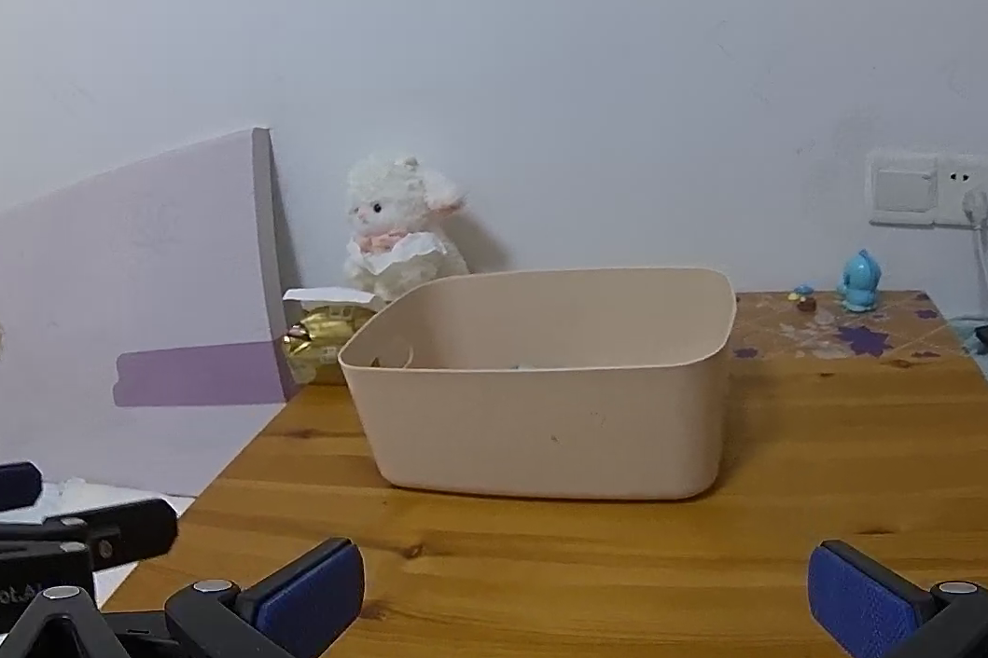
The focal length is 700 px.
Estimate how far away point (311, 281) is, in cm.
94.6
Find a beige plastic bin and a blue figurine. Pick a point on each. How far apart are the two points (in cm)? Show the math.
Beige plastic bin: pixel (565, 380), depth ≈ 44.6 cm
Blue figurine: pixel (861, 275), depth ≈ 74.9 cm
Gap across the image ≈ 34.5 cm
Depth gap = 74.9 − 44.6 = 30.3 cm
Straight-line distance = √(gap across the image² + depth gap²) = √(34.5² + 30.3²) = 45.9 cm
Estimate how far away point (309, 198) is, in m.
0.889
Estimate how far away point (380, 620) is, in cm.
41.8
